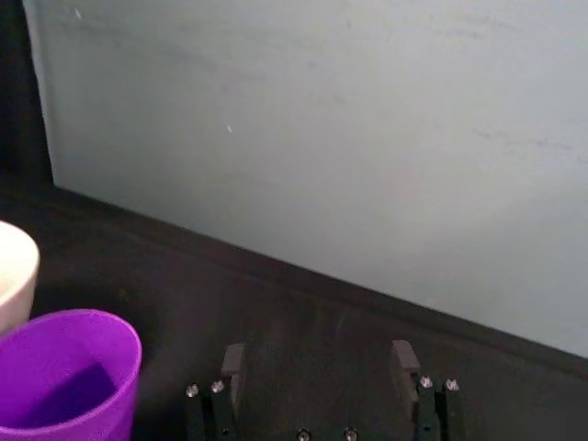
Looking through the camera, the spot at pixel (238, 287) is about 35.6 cm away.
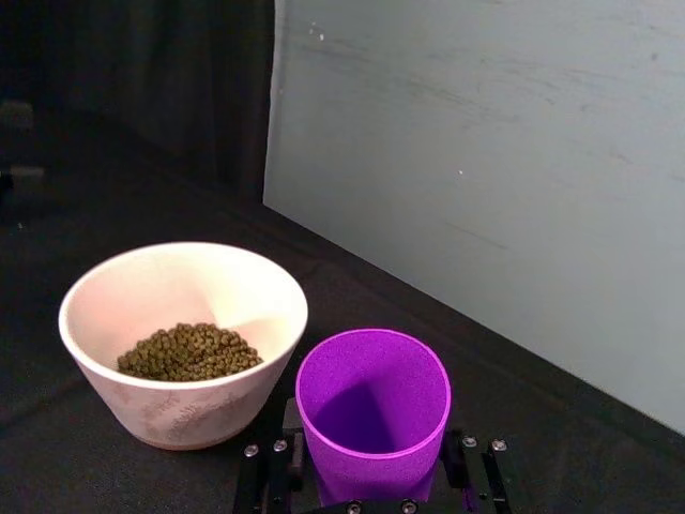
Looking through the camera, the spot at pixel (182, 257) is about 29.4 cm away.
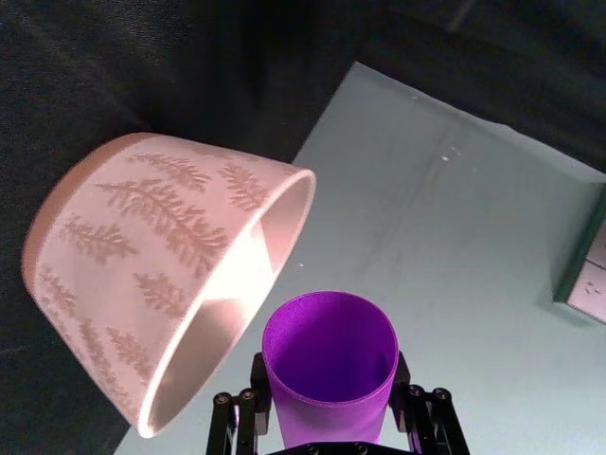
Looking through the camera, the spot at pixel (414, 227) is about 72.3 cm away.
